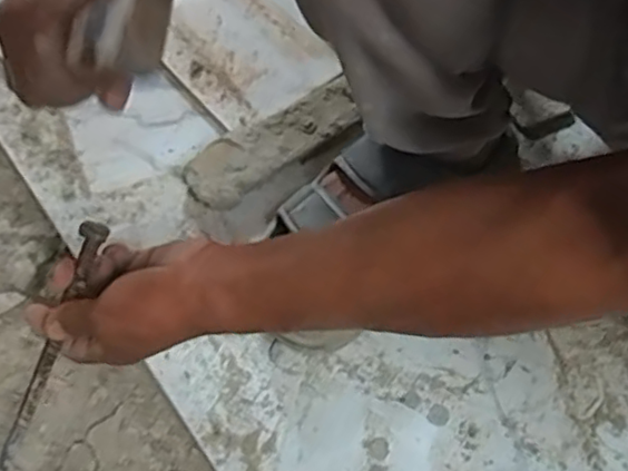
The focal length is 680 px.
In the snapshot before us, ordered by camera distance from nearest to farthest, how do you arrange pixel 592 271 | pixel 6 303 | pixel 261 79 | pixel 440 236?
pixel 592 271 → pixel 440 236 → pixel 6 303 → pixel 261 79

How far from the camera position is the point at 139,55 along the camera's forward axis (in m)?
0.313

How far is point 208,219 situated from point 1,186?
209 millimetres

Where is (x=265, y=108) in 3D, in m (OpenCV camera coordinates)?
(-0.042, -0.112, 0.607)

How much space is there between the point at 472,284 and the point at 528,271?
0.082 feet

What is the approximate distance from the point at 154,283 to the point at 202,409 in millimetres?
135

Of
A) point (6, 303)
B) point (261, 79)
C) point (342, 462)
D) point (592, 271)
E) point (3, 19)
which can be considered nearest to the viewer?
point (592, 271)

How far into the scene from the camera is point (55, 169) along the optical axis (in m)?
0.593

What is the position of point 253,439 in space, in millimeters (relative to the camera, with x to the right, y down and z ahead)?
(-41, 140, 474)

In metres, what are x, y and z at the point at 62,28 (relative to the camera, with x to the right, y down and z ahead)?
(-0.142, -0.118, 0.399)

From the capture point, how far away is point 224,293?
378 mm

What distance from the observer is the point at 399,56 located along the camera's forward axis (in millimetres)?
331

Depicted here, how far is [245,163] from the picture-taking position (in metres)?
0.563

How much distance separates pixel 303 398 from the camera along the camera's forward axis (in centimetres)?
48.8

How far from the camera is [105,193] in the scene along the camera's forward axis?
580 millimetres

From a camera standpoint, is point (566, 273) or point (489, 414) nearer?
point (566, 273)

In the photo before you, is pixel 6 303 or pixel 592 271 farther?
pixel 6 303

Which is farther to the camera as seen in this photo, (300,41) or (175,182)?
(300,41)

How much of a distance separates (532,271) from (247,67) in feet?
1.378

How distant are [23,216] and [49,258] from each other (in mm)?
54

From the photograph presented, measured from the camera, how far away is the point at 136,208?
0.570m

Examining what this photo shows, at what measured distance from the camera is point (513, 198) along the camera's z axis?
303 millimetres

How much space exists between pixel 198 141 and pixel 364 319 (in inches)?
12.43
